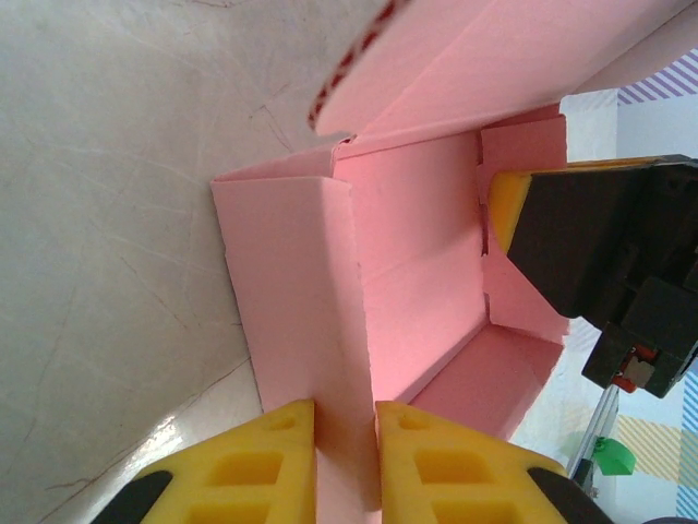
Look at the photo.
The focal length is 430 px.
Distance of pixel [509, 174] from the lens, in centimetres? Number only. 17.9
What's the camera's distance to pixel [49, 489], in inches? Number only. 3.1
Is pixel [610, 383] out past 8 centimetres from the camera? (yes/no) Yes
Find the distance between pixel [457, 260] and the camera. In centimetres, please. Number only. 19.4
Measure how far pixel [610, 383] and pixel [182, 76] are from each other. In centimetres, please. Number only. 15.4
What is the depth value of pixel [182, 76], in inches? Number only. 3.7
